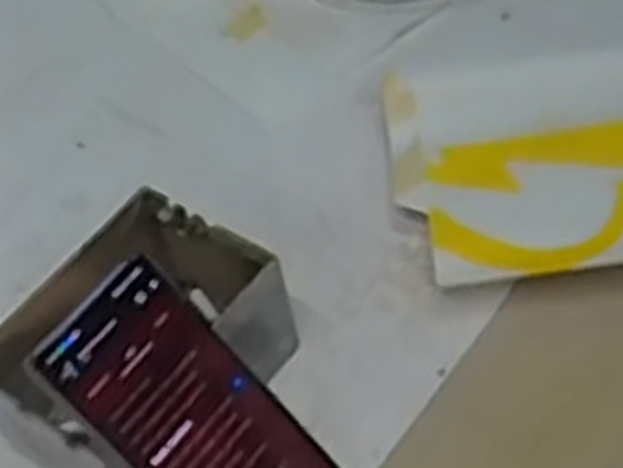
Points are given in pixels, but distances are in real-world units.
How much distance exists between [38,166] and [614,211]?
36.7 centimetres

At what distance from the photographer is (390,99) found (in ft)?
2.461

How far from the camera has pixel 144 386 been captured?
54.2cm

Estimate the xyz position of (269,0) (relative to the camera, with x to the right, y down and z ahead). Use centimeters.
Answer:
(-3.0, -16.9, 84.2)

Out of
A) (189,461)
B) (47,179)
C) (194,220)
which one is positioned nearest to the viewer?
(189,461)

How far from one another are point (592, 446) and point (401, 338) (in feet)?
0.410

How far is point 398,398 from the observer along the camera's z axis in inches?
24.67

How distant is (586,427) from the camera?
1.940ft

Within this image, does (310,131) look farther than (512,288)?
Yes

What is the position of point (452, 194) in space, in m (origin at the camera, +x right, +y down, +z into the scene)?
(0.083, -0.023, 0.684)

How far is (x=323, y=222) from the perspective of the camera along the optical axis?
0.715m

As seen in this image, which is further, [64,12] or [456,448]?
[64,12]

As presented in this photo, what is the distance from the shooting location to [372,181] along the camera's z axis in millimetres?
729

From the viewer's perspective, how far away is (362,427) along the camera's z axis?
61.7 centimetres

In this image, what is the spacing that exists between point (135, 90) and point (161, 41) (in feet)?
0.158

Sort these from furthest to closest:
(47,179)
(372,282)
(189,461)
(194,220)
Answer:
(47,179) → (372,282) → (194,220) → (189,461)

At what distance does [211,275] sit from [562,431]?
0.210 m

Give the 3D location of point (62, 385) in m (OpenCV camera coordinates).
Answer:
(-0.110, 0.067, 0.524)

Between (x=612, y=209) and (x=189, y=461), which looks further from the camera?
(x=612, y=209)

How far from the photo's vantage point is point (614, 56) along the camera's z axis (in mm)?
774

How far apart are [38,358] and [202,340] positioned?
0.079 metres

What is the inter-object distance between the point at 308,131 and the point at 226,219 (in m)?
0.085

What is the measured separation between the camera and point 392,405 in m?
0.624
